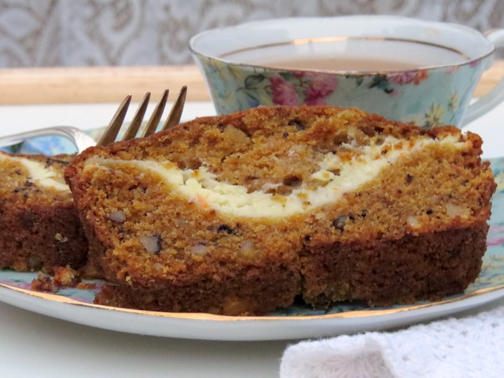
<question>Tell me how wide the fork tine at pixel x=115, y=123 is.</question>
<answer>0.3 centimeters</answer>
<question>Quick question, how long is the cream cheese filling at pixel x=280, y=205?</question>
<answer>9.3 centimeters</answer>
<question>So how far is the fork tine at pixel x=115, y=123 from the cream cheese filling at pixel x=280, y=205?</question>
<answer>5.7 centimeters</answer>
<question>distance from camera to the fork tine at pixel x=115, y=123?</question>
<answer>27.1 centimeters</answer>
